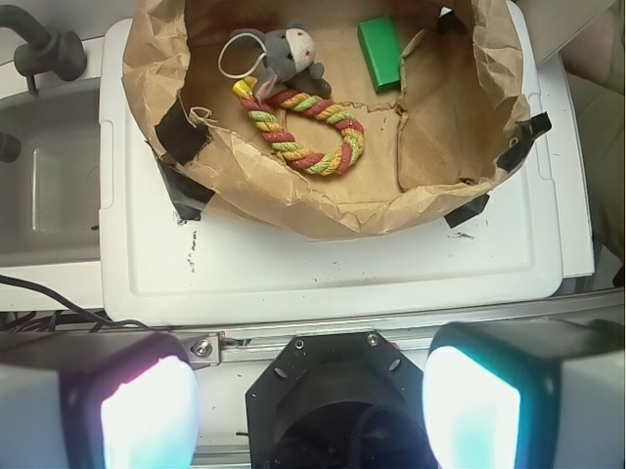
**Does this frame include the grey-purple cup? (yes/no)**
No

**Which one is deeper in the image, the spot at pixel (208,143) or the spot at pixel (386,147)? Reply in plain English.**
It would be the spot at pixel (386,147).

**Where in the image do you see the gray animal, and how far from the camera (in mm)?**
(290,54), 237 mm

**which is deeper the spot at pixel (166,147) or the spot at pixel (278,234)
Reply in plain English.**
Probably the spot at pixel (278,234).

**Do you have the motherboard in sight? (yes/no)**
No

